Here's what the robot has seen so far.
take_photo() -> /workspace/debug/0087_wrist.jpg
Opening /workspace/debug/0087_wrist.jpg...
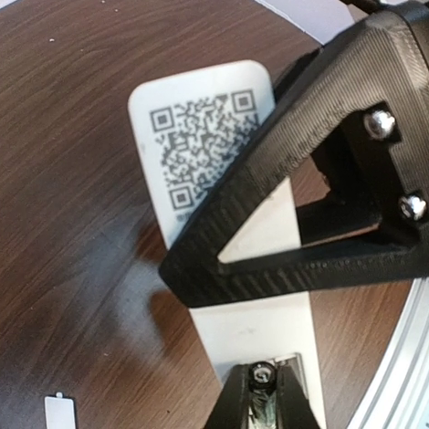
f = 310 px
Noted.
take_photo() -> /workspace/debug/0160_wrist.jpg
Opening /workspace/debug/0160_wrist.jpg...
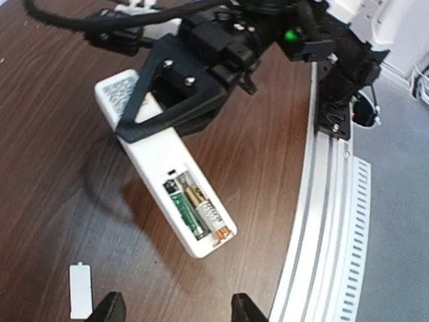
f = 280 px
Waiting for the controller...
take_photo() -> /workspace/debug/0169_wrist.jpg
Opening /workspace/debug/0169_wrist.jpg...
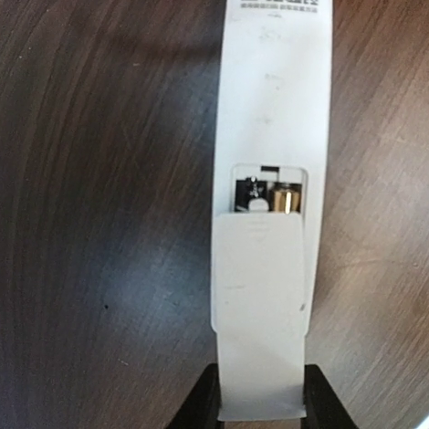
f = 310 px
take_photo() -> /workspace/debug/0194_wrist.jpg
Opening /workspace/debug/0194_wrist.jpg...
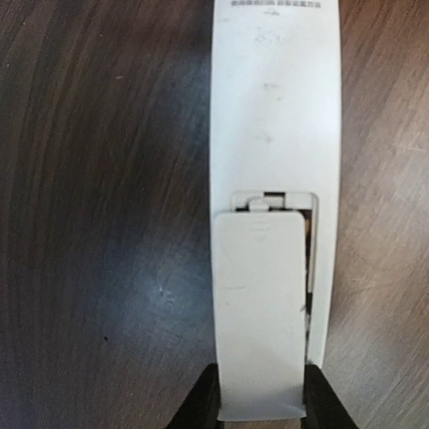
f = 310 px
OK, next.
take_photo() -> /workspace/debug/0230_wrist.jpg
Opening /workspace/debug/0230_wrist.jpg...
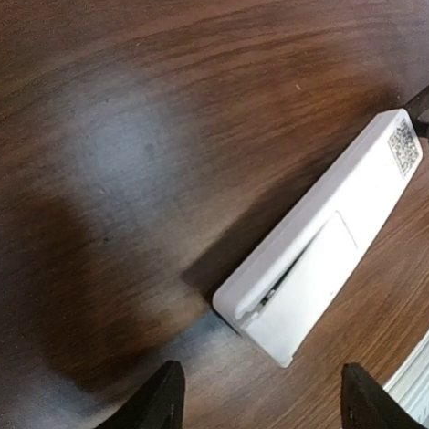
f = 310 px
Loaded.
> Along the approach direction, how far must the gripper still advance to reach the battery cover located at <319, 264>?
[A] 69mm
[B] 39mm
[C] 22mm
B
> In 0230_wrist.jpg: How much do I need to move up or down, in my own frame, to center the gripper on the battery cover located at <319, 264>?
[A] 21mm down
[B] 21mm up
B
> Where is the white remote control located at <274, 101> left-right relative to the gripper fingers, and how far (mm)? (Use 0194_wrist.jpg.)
3mm to the right
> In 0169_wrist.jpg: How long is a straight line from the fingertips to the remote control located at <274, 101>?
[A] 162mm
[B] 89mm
B
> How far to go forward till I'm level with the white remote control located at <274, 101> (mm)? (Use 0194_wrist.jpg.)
19mm
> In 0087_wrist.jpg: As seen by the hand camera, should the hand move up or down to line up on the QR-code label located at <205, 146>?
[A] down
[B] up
B
